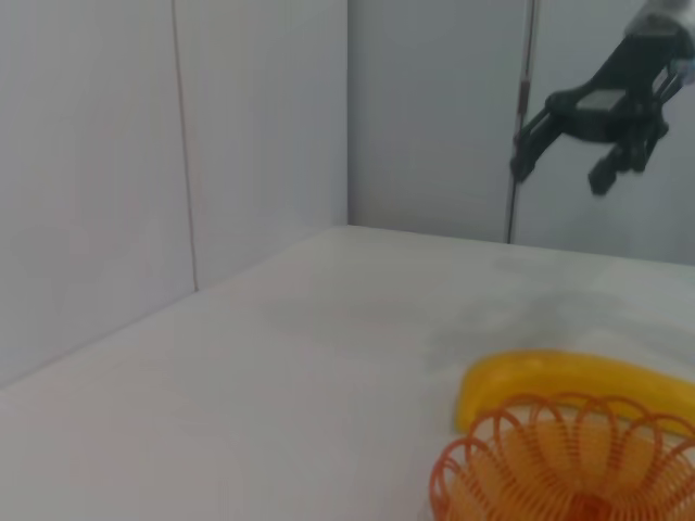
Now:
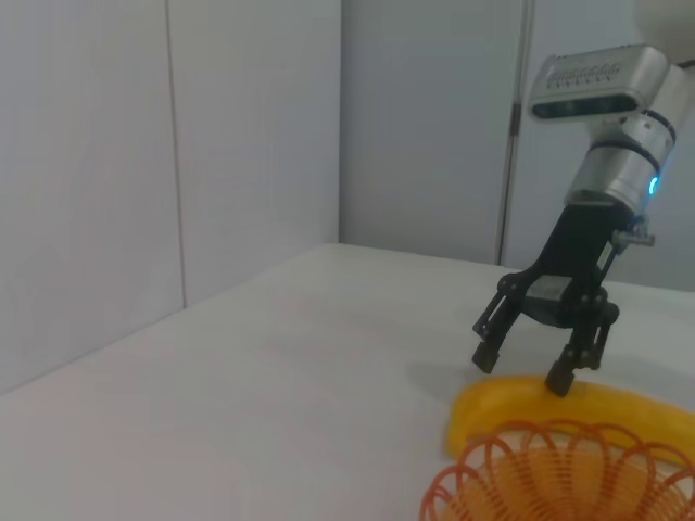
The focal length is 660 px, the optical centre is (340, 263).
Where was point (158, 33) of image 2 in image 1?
[164, 18]
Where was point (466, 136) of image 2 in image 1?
[474, 116]
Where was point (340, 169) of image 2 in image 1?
[348, 152]
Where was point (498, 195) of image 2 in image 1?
[507, 175]
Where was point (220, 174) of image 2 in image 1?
[229, 158]
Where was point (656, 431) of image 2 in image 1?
[664, 404]
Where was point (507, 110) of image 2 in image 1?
[515, 88]
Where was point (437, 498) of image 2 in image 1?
[446, 469]
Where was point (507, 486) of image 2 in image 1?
[516, 458]
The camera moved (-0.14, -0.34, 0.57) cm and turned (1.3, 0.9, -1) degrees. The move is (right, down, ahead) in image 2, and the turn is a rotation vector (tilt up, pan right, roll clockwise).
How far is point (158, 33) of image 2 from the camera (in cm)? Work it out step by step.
In image 1: (164, 18)
Lens distortion: small
Corrected for the turn = (164, 18) rotated by (-1.3, -0.9, 1) degrees = (159, 31)
Disparity in y = 31 - 33 = -2 px, too small to triangulate
Depth ≈ 59.2 cm
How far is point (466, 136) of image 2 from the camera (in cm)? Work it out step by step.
In image 1: (474, 116)
Lens distortion: small
Corrected for the turn = (474, 116) rotated by (-1.3, -0.9, 1) degrees = (465, 134)
Disparity in y = 134 - 136 = -2 px, too small to triangulate
Depth ≈ 89.6 cm
